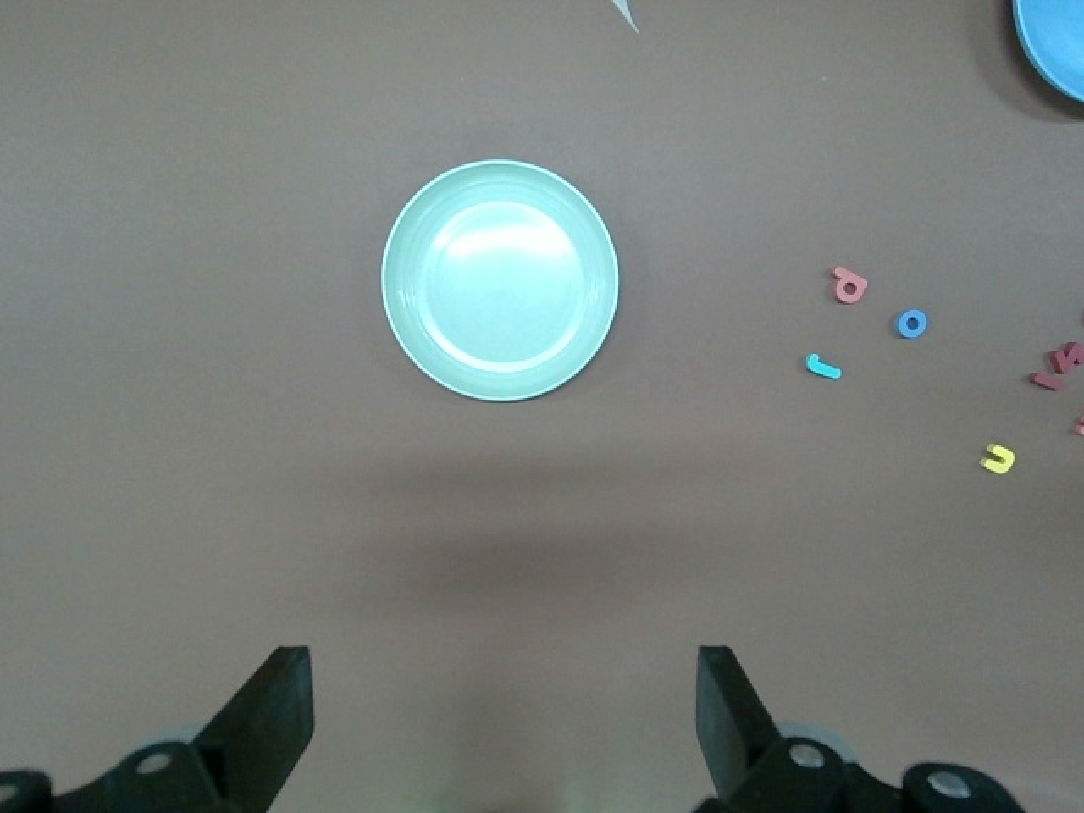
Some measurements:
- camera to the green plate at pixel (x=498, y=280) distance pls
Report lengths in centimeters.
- 56.4 cm
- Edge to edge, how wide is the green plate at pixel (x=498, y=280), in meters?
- 0.194 m
